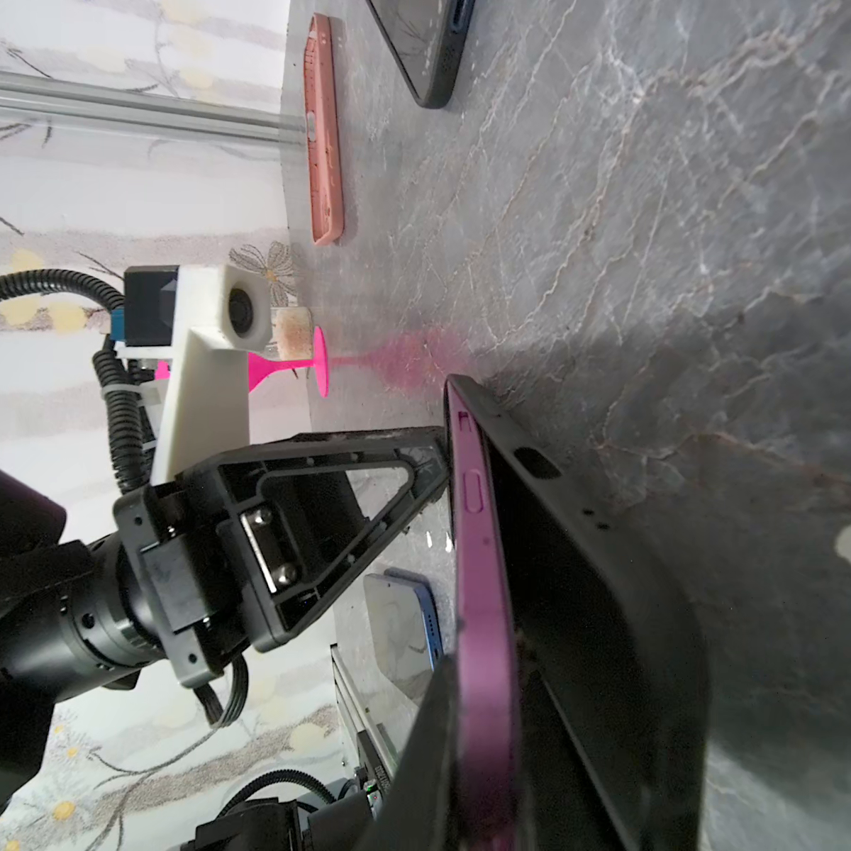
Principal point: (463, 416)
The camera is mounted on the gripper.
from the fingertips to the purple phone, what's the x, y, z offset in millimetres? axes are x right, y down, z forward.
1, -19, -27
